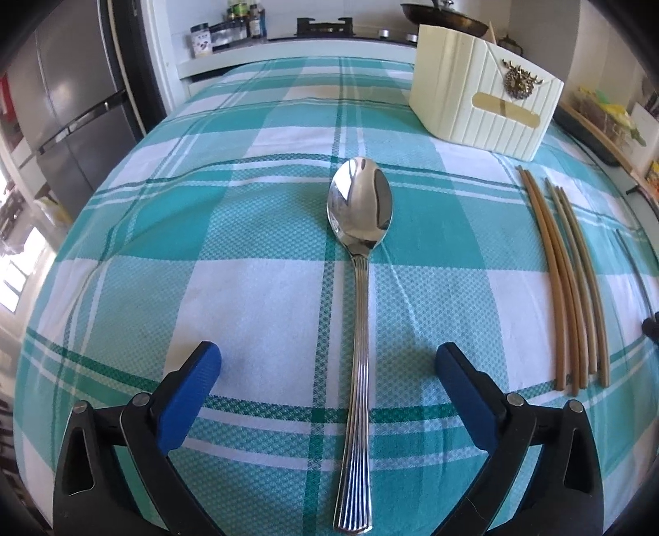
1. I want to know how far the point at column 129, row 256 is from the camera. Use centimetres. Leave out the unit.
13.9
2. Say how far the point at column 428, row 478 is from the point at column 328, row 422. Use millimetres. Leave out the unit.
52
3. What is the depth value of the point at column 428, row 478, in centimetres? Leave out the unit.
7.5
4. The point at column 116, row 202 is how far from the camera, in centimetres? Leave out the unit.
17.5
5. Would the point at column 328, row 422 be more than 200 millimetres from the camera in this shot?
Nope
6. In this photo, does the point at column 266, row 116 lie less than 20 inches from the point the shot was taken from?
Yep
